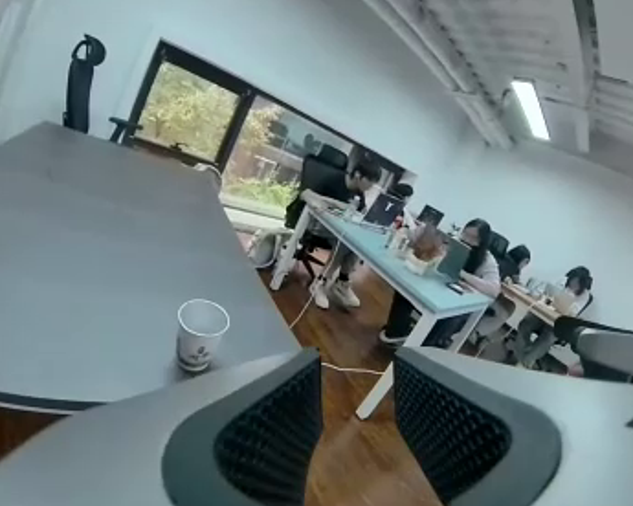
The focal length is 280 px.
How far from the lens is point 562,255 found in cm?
276.4

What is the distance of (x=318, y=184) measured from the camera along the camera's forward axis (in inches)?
77.98

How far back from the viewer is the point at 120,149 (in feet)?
3.26

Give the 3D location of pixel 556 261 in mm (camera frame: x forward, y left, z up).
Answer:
(2816, -3075, -223)

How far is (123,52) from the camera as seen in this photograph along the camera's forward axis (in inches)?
56.53

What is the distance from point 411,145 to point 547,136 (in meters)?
1.72

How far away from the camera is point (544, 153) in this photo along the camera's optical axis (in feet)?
9.72

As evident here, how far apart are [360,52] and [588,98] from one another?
7.746 feet

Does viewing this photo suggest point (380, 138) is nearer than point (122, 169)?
No

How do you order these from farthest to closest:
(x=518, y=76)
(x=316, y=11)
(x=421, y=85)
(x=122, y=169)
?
(x=421, y=85) > (x=518, y=76) > (x=316, y=11) > (x=122, y=169)

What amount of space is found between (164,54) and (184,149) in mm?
800

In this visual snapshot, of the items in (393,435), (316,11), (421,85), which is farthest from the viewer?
(421,85)

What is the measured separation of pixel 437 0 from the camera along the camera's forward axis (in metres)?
1.75

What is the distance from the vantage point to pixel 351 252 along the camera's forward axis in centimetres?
209.4

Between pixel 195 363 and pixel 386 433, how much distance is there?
1.28m

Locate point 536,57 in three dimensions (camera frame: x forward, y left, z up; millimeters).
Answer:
(1747, -2126, 1860)

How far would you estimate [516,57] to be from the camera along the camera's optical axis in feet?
6.38

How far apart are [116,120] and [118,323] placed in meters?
1.75

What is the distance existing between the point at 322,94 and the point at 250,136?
803 mm

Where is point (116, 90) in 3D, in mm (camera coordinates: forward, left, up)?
(1566, 1470, 1077)

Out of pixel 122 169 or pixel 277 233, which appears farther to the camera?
pixel 277 233

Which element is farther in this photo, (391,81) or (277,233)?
(391,81)

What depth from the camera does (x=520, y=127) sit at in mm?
3112
